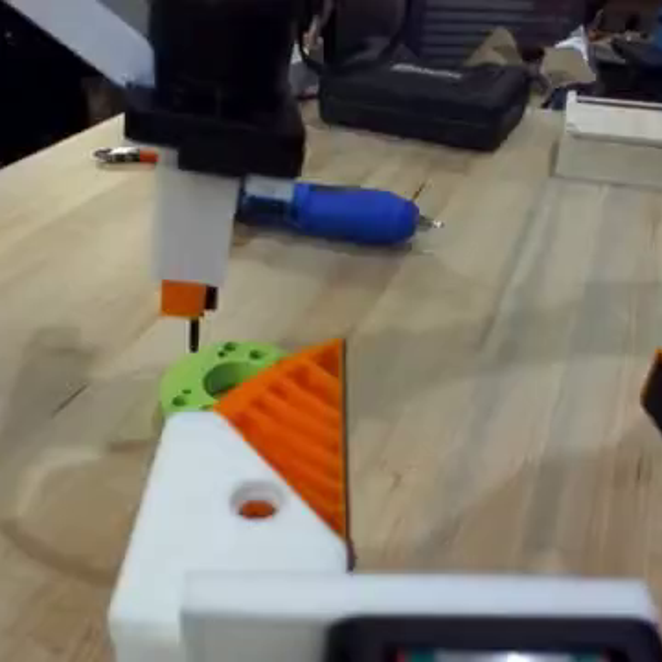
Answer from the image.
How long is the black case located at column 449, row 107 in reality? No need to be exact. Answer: ~25 centimeters
